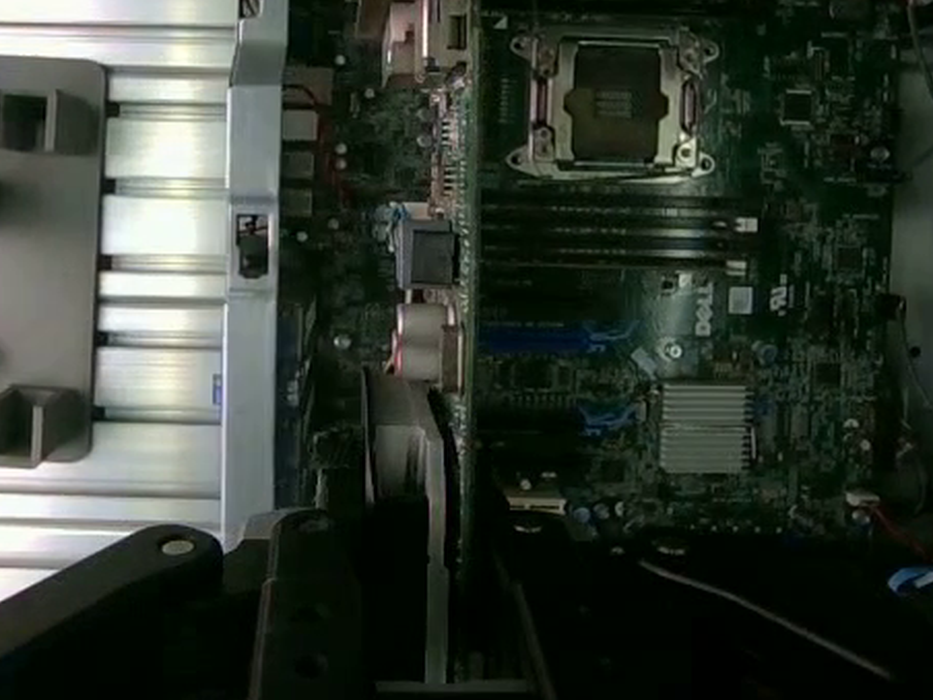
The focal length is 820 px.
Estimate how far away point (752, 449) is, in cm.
39.8
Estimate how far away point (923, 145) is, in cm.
40.1
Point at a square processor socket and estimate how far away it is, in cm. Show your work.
Position in the image: (616, 87)
Opposite edges: (531, 103), (700, 103)
Size in pixels = 700 - 531 = 169 px
Physical size ~ 8.3 cm
Distance = focal length * physical size / size in pixels = 820 * 8.3 / 169 = 40.3 cm
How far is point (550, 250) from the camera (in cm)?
39.9
